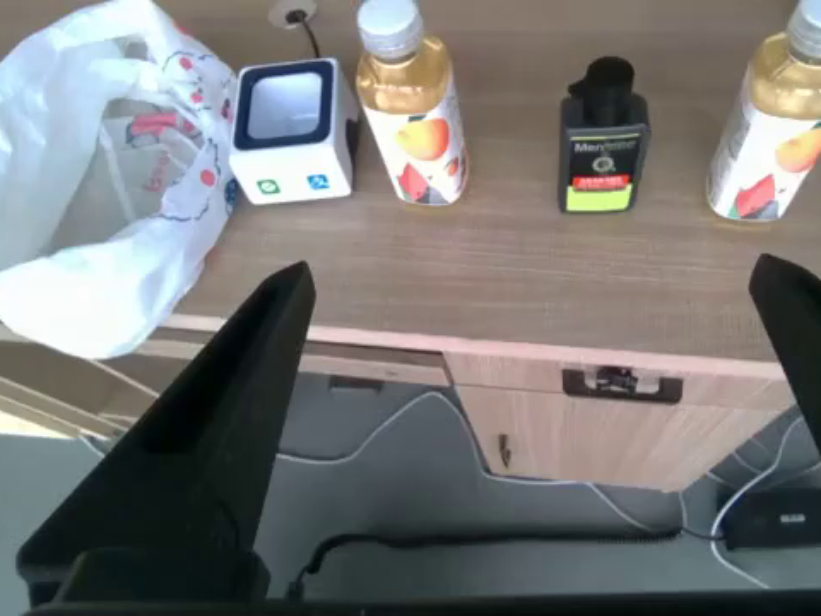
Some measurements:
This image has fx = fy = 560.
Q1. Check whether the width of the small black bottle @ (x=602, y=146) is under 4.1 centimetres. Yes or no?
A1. No.

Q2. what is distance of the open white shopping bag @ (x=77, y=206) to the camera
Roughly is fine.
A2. 53 centimetres.

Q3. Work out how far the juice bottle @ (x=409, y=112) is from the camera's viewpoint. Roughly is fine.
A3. 38 centimetres.

